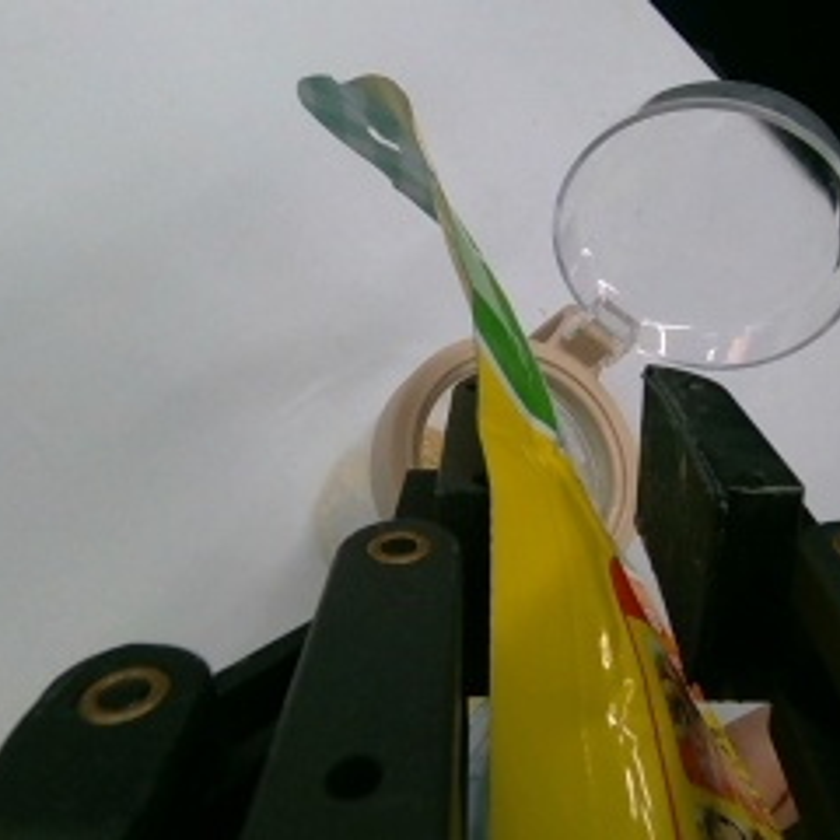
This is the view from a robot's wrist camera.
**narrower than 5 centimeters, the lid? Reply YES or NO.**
NO

